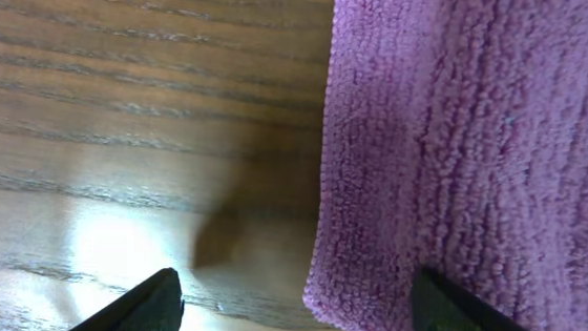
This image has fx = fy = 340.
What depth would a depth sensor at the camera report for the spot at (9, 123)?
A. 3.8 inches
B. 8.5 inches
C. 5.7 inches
A.

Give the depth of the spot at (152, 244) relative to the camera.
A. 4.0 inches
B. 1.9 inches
A.

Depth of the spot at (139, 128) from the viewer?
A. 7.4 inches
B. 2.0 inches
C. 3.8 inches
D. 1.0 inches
C.

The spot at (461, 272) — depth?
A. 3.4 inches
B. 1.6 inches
A.

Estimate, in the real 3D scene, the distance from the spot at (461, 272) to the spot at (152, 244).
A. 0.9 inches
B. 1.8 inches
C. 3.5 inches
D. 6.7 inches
C.

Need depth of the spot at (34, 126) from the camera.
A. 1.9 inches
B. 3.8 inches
B.

